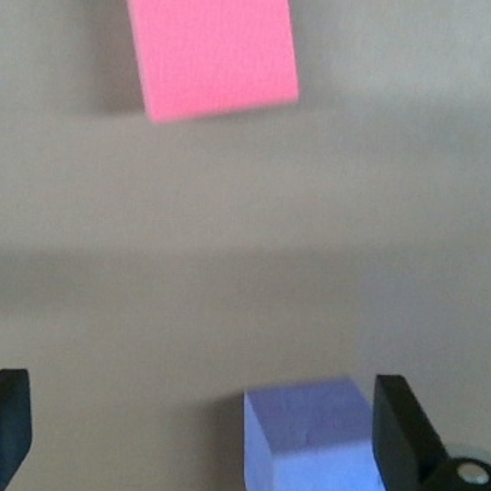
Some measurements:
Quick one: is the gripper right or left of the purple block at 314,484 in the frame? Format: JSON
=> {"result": "left"}
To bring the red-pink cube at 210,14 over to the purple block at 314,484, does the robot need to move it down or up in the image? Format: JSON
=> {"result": "down"}
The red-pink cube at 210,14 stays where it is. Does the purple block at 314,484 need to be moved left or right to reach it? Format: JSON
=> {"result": "left"}
